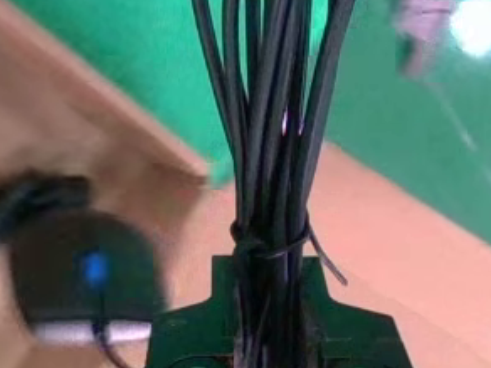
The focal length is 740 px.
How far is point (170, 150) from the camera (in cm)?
32.5
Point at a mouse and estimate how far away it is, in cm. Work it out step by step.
Pixel: (88, 296)
Edges: (13, 294), (155, 265)
Span in pixels = √((155 − 13)² + (294 − 265)²) = 145 px
Actual span ≈ 5.9 cm
Depth = focal length × actual span / span in pixels = 740 × 5.9 / 145 = 30.1 cm
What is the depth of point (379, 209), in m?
0.414
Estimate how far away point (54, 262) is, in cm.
29.8
